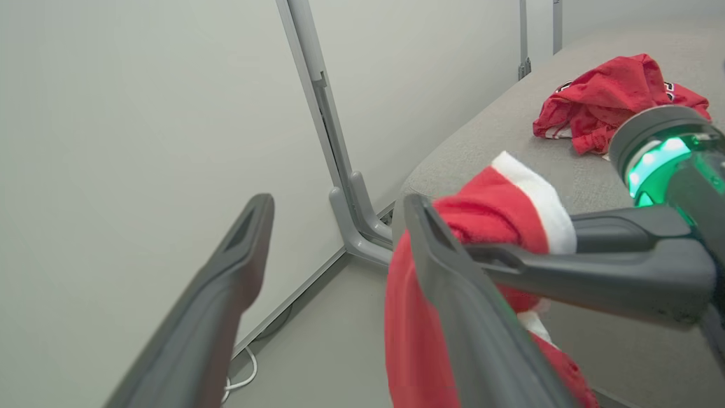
Q1. Which is closer to the camera if you compare the seat @ (481, 141) and the crumpled red jersey @ (601, 102)?
A1. The crumpled red jersey is closer.

Q2. Could you tell me how far apart the crumpled red jersey @ (601, 102) and the seat @ (481, 141) really are?
A2. They're about 183 millimetres apart.

Q3. What's the range from the camera to the spot at (511, 22)?
A3. Close to 1262 millimetres.

Q4. Give the depth of the spot at (9, 297) relative to the camera.
A4. The camera is 419 millimetres from the spot at (9, 297).

Q5. From the spot at (301, 291), how far is the spot at (511, 22)?
A5. I get 1228 millimetres.

Q6. What's the z-distance of the spot at (518, 225) from the camera?
A6. 120 millimetres.

Q7. Let me know the depth of the spot at (26, 391).
A7. 454 millimetres.

